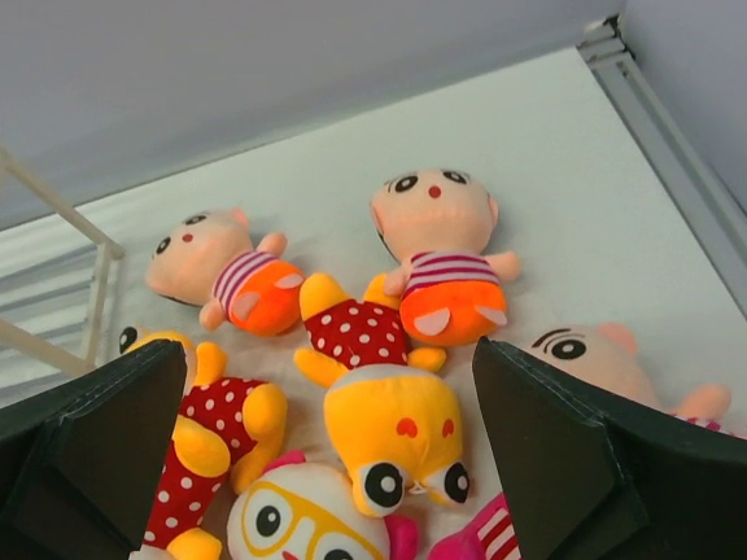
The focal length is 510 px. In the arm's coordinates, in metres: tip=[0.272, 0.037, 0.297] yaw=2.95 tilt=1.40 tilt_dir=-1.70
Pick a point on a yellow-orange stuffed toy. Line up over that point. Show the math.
Yellow-orange stuffed toy: at (391, 414)
Going straight down, the gripper lands at: (446, 477)
Error right in the picture ≈ -0.028 m
Error up in the picture ≈ 0.036 m
Picture right, in the arm's axes = (cos(yaw), sin(yaw)) = (cos(2.95), sin(2.95)) = (-0.982, 0.190)
Picture up, in the arm's axes = (-sin(yaw), cos(yaw)) = (-0.190, -0.982)
Move = error right × picture right + error up × picture up = -0.028 × (-0.982, 0.190) + 0.036 × (-0.190, -0.982) = (0.021, -0.041) m
Goal = tip + move = (0.272, 0.037) + (0.021, -0.041) = (0.293, -0.004) m
Length of the move = √(0.021² + (-0.041)²) = 0.046 m
Lined up already (within 0.02 m)? 0.046 ≥ 0.02, so no
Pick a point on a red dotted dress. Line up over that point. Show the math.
Red dotted dress: at (215, 405)
Going straight down, the gripper lands at: (446, 477)
Error right in the picture ≈ -0.185 m
Error up in the picture ≈ 0.064 m
Picture right, in the arm's axes = (cos(yaw), sin(yaw)) = (cos(2.95), sin(2.95)) = (-0.982, 0.190)
Picture up, in the arm's axes = (-sin(yaw), cos(yaw)) = (-0.190, -0.982)
Move = error right × picture right + error up × picture up = -0.185 × (-0.982, 0.190) + 0.064 × (-0.190, -0.982) = (0.170, -0.098) m
Goal = tip + move = (0.272, 0.037) + (0.170, -0.098) = (0.442, -0.061) m
Length of the move = √(0.170² + (-0.098)²) = 0.196 m
Lined up already (within 0.02 m)? 0.196 ≥ 0.02, so no
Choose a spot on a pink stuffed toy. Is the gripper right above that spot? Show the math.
Pink stuffed toy: at (298, 533)
Going straight down, the gripper lands at: (446, 477)
Error right in the picture ≈ -0.095 m
Error up in the picture ≈ -0.038 m
Picture right, in the arm's axes = (cos(yaw), sin(yaw)) = (cos(2.95), sin(2.95)) = (-0.982, 0.190)
Picture up, in the arm's axes = (-sin(yaw), cos(yaw)) = (-0.190, -0.982)
Move = error right × picture right + error up × picture up = -0.095 × (-0.982, 0.190) + (-0.038) × (-0.190, -0.982) = (0.101, 0.019) m
Goal = tip + move = (0.272, 0.037) + (0.101, 0.019) = (0.373, 0.056) m
Length of the move = √(0.101² + 0.019²) = 0.103 m
Lined up (within 0.02 m)? 0.103 ≥ 0.02, so no
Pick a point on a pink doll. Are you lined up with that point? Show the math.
Pink doll: at (477, 559)
Going straight down, the gripper lands at: (446, 477)
Error right in the picture ≈ 0.016 m
Error up in the picture ≈ -0.053 m
Picture right, in the arm's axes = (cos(yaw), sin(yaw)) = (cos(2.95), sin(2.95)) = (-0.982, 0.190)
Picture up, in the arm's axes = (-sin(yaw), cos(yaw)) = (-0.190, -0.982)
Move = error right × picture right + error up × picture up = 0.016 × (-0.982, 0.190) + (-0.053) × (-0.190, -0.982) = (-0.006, 0.055) m
Goal = tip + move = (0.272, 0.037) + (-0.006, 0.055) = (0.266, 0.092) m
Length of the move = √((-0.006)² + 0.055²) = 0.055 m
Lined up (within 0.02 m)? 0.055 ≥ 0.02, so no
